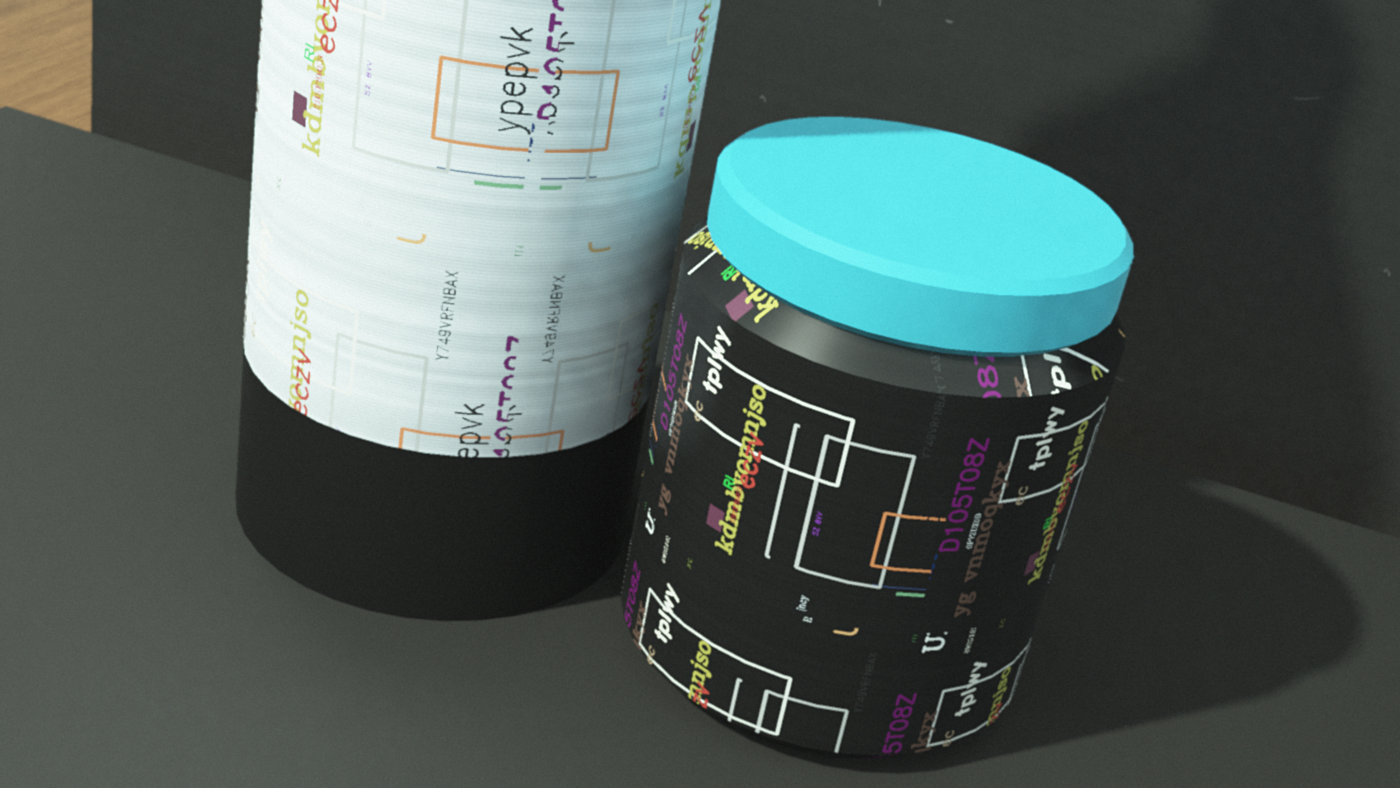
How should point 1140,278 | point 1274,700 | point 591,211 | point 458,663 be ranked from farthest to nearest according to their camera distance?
point 1140,278
point 1274,700
point 458,663
point 591,211

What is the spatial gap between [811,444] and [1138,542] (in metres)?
0.162

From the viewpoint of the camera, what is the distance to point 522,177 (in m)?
0.320

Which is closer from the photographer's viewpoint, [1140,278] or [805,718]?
[805,718]

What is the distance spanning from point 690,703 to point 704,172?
0.243 m

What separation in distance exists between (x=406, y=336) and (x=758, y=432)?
0.231 ft

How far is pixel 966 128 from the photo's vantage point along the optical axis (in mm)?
525

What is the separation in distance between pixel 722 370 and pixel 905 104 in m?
0.232

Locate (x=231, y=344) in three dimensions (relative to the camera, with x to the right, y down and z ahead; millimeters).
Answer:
(-120, -13, 453)

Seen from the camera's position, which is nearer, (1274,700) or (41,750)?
(41,750)

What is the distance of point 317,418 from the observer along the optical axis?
0.348 meters

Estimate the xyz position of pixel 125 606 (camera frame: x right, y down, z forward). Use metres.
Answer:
(-0.115, 0.042, 0.352)

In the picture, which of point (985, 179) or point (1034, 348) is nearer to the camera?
point (1034, 348)

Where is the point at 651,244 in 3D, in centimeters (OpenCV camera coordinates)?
(-1.0, -2.9, 34.8)

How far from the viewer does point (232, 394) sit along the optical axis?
0.431 metres

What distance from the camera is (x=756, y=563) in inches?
12.86

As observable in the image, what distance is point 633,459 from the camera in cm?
38.4

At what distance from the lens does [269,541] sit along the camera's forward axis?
1.216ft

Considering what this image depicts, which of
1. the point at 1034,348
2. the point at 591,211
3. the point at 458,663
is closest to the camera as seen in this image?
the point at 1034,348

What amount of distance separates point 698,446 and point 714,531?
1.6cm

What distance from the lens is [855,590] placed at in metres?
0.322

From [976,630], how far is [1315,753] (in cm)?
9.6

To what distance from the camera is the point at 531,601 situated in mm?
372
